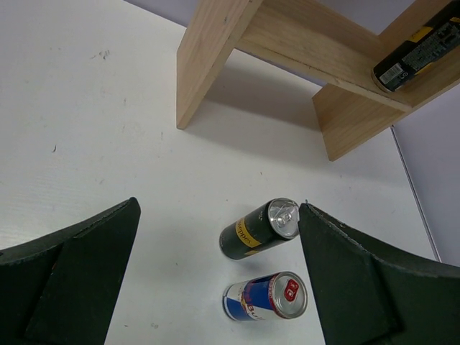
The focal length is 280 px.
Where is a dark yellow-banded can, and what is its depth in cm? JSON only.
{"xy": [438, 37], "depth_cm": 40.4}
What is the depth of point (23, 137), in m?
0.387
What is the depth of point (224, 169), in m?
0.526
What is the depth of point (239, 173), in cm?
53.8
